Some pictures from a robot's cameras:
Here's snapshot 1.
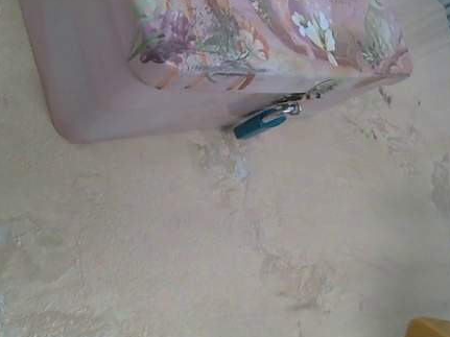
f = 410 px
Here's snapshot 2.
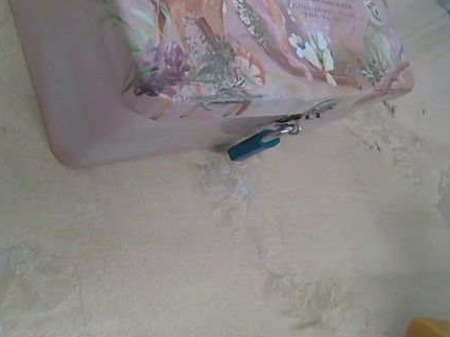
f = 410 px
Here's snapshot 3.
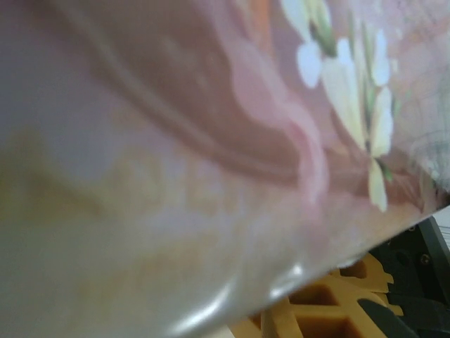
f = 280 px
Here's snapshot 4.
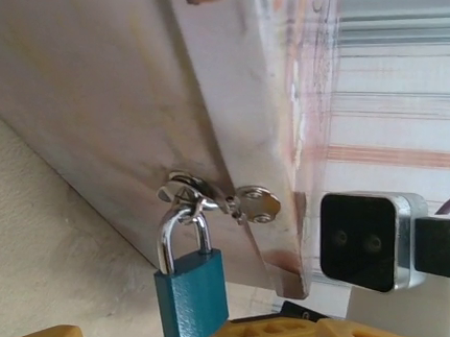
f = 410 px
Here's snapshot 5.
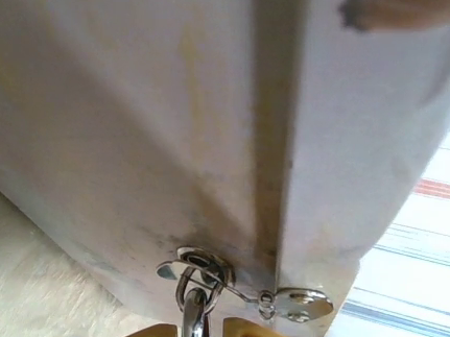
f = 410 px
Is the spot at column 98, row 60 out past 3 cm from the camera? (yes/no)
yes

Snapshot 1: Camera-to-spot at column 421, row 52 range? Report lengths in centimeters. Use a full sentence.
The camera depth at the spot at column 421, row 52 is 61.9 cm.

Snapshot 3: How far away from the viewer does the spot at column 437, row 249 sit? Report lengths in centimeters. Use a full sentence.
The spot at column 437, row 249 has a depth from the camera of 11.4 cm.

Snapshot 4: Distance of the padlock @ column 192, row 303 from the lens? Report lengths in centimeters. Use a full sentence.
The distance from the camera to the padlock @ column 192, row 303 is 11.9 cm.

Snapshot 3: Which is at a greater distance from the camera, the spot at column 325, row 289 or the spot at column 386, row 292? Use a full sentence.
Comparing how far the spot at column 325, row 289 and the spot at column 386, row 292 are from the camera, the farther is the spot at column 386, row 292.

